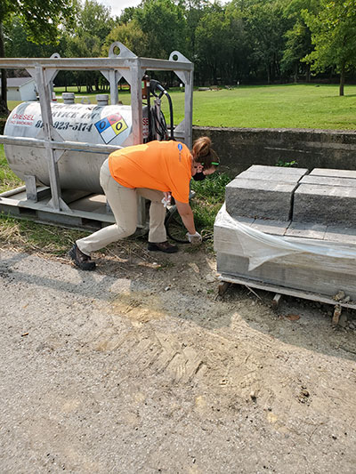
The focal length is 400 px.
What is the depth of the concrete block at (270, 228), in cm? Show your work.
Edges: (250, 224), (287, 228)
Physical size ≈ 34.6 cm
Size in pixels = √((287 − 250)² + (228 − 224)²) = 37 px
Depth = focal length × physical size ÷ size in pixels = 400 × 34.6 ÷ 37 = 374.1 cm
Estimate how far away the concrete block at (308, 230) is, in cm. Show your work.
Edges: (286, 229), (325, 233)
Physical size ≈ 34.8 cm
Size in pixels = √((325 − 286)² + (233 − 229)²) = 39 px
Depth = focal length × physical size ÷ size in pixels = 400 × 34.8 ÷ 39 = 356.9 cm
